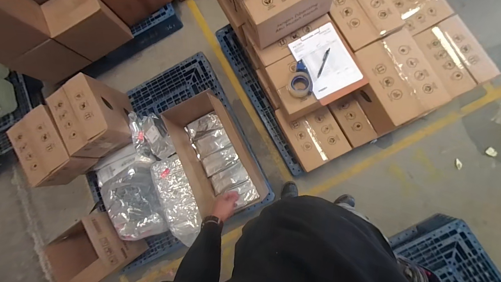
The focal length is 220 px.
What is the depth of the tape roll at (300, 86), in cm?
95.9
